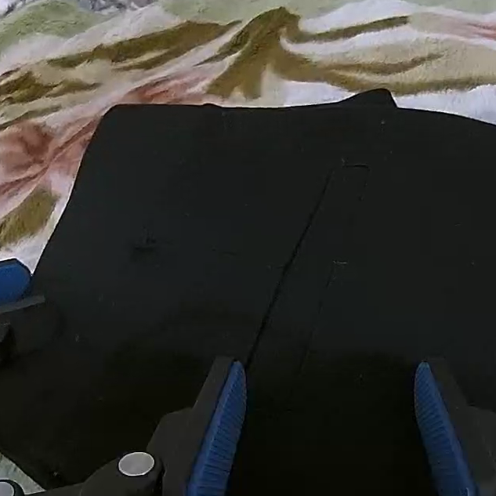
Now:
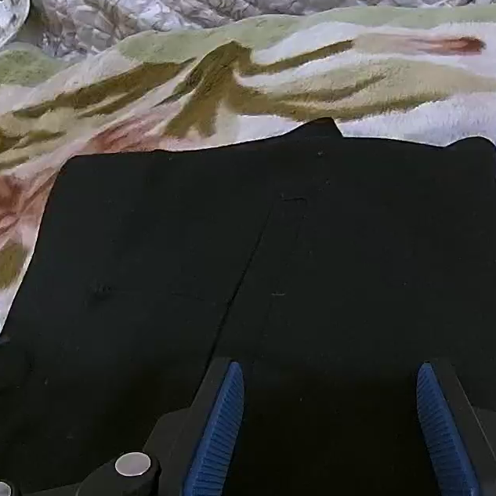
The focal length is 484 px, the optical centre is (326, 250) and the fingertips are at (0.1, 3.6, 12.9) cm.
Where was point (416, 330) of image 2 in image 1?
[473, 315]
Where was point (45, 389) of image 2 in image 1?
[77, 346]
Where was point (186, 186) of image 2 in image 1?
[241, 141]
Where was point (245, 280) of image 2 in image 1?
[310, 245]
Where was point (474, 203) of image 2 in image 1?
out of view
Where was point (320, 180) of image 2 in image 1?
[382, 149]
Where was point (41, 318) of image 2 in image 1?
[74, 273]
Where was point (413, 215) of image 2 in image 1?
[482, 194]
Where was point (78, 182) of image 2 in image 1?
[120, 131]
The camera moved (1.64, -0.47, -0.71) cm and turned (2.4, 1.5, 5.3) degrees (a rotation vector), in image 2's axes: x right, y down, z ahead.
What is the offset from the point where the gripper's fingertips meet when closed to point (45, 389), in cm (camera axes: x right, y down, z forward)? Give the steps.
Match in image 1: (77, 346)
Lens distortion: too large to triangulate
Depth by eye ~ 14.6 cm
Right of the camera ~ -10.0 cm
Down from the camera ~ 5.0 cm
From the fingertips = (right, down, depth) - fingertips = (-10.0, 5.0, 14.6) - (0.1, 3.6, 12.9) = (-10.1, 1.4, 1.7) cm
If I closed now, would that point be between the fingertips? no
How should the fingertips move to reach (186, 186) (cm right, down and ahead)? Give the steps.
Match in image 1: (241, 141)
Lens distortion: small
Without the rotation = (241, 141) rotated by (-2.4, -1.5, -5.3) degrees = (220, 170)
Shift in x = 220 - 186 = 34 px
Pixels from centre = 220 - 326 = -106 px
Depth = (focal length * move right - pixels from centre * move ahead) / shift = (484 * 1.64 - (-106) * (-0.71)) / 34 = (793.76 - 75.26) / 34 = 718.5 / 34 = 21.1 cm
Right of the camera ~ -6.3 cm
Down from the camera ~ -2.9 cm
From the fingertips = (right, down, depth) - fingertips = (-6.3, -2.9, 21.1) - (0.1, 3.6, 12.9) = (-6.4, -6.5, 8.2) cm
If I closed now, would that point be between the fingertips? no
